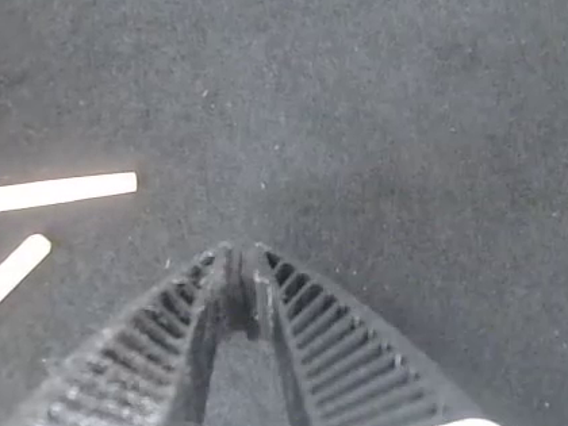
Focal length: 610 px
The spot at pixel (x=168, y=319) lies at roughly eleven centimetres from the camera.
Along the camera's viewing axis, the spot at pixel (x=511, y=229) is fifteen centimetres out.
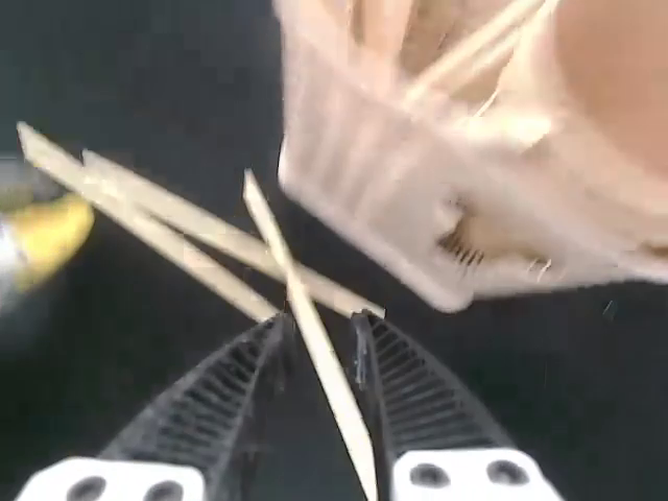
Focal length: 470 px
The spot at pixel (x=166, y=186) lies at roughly twenty-six centimetres from the camera.
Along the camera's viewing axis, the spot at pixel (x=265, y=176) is twenty-seven centimetres out.
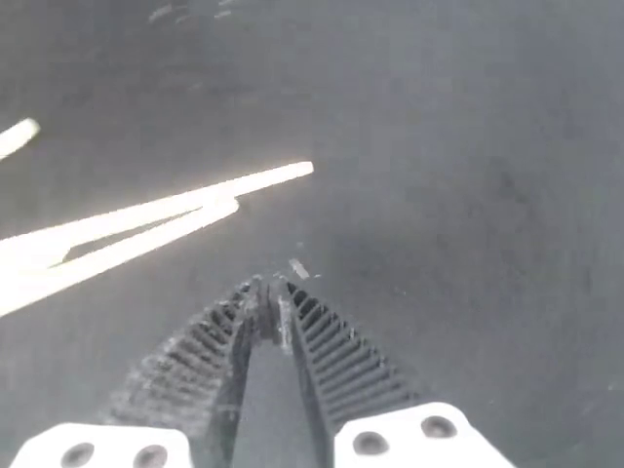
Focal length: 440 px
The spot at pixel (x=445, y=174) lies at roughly seventeen centimetres from the camera.
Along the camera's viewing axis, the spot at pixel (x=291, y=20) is sixteen centimetres out.
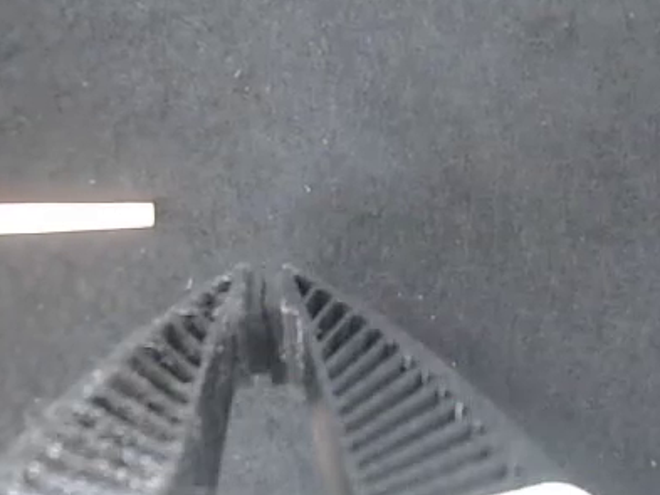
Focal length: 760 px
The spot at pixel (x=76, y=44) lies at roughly fifteen centimetres from the camera.
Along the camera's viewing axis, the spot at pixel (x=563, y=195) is fifteen centimetres out.
